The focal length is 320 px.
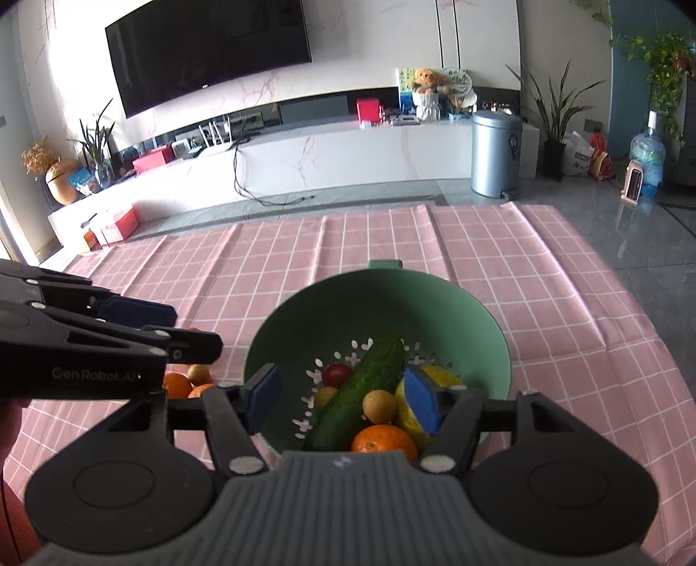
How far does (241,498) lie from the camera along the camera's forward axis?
0.045 metres

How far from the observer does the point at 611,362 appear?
0.833 feet

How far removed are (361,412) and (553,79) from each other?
2174 mm

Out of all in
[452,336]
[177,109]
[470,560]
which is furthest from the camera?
[177,109]

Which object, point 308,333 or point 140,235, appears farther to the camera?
point 140,235

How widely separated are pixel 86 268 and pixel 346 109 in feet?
5.203

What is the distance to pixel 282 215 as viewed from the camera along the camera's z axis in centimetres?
151.9

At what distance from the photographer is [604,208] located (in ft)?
4.164

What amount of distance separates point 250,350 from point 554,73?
2200mm

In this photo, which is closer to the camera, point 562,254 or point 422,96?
point 562,254

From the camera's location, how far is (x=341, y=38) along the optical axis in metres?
1.331

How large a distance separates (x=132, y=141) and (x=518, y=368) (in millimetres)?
2387

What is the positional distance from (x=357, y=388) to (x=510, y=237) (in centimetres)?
35.5

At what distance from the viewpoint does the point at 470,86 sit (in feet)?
4.615

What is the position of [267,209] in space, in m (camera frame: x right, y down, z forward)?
(-0.383, -0.428, 1.590)

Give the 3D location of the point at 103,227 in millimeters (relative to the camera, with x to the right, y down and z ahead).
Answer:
(-1501, -413, 1604)

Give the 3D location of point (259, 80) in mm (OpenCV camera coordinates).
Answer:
(-468, -1185, 1488)

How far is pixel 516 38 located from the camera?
3.997ft

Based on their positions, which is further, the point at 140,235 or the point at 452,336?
the point at 140,235

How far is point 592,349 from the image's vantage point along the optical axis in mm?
272

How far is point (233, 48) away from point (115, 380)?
183.2cm

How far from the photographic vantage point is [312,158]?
157.3 cm

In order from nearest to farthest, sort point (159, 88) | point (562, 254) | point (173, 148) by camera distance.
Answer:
1. point (562, 254)
2. point (159, 88)
3. point (173, 148)
